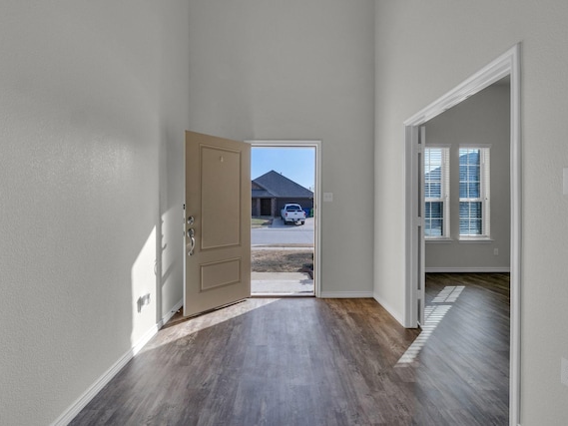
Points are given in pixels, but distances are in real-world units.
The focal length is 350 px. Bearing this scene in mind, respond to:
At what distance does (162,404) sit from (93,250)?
1.06 m

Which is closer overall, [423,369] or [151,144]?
[423,369]

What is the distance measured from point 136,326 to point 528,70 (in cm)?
324

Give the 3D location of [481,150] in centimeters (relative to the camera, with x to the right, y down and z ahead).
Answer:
(364, -116, 654)

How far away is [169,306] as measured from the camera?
12.7 ft

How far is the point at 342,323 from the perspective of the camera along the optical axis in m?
3.65

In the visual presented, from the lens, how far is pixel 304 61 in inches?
181

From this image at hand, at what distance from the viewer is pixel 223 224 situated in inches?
166

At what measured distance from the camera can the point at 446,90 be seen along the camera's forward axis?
274cm

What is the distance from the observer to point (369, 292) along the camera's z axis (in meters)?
4.66

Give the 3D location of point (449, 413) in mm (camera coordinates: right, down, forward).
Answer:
(979, 1186, 2099)

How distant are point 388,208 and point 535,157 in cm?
233

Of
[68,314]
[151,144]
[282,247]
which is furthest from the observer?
[282,247]

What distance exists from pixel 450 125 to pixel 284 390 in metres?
5.81

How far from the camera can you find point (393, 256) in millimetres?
3947

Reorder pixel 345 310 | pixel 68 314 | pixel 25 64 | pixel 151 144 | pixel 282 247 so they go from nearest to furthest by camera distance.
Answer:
1. pixel 25 64
2. pixel 68 314
3. pixel 151 144
4. pixel 345 310
5. pixel 282 247

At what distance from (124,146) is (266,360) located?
2.02 meters

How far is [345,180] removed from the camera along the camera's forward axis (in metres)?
4.64

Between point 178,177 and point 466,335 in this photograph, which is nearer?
point 466,335

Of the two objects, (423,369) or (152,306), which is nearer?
(423,369)

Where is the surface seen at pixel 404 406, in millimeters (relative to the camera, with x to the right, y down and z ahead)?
(736, 1182, 2167)

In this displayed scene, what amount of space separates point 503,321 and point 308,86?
3.54 meters

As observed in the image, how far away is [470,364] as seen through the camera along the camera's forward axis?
2735 mm
